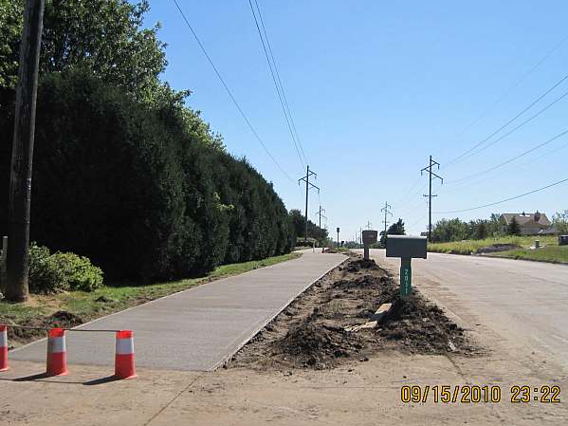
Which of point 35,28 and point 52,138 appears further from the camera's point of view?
point 52,138

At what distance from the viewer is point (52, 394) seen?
21.7 feet

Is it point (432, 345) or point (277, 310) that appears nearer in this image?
point (432, 345)

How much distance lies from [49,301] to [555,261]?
3474cm

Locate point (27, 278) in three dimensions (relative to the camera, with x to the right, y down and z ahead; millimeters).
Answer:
(-5660, 1447, 13332)

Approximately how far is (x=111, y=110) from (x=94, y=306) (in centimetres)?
741

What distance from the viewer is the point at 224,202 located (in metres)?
28.4

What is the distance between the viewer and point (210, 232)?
22.4 meters

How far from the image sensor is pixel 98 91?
18.6 meters

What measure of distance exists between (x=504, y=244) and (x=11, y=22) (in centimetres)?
6128

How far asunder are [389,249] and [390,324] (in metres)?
1.73

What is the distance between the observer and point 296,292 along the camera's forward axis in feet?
56.4

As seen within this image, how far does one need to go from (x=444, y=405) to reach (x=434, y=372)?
1.43m

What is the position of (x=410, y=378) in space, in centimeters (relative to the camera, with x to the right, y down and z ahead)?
(152, 199, 736)

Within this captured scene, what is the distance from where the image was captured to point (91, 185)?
17.9 m

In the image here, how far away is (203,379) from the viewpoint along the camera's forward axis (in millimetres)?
7315

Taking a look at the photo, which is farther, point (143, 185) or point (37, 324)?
point (143, 185)

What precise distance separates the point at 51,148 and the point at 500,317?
510 inches

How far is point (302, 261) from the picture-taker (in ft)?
126

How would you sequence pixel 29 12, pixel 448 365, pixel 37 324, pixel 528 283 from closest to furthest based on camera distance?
pixel 448 365, pixel 37 324, pixel 29 12, pixel 528 283

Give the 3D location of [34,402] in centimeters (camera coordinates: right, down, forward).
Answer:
(-259, 197, 627)

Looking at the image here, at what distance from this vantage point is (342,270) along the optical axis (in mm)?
28947

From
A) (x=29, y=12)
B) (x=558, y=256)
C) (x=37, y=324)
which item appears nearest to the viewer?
(x=37, y=324)
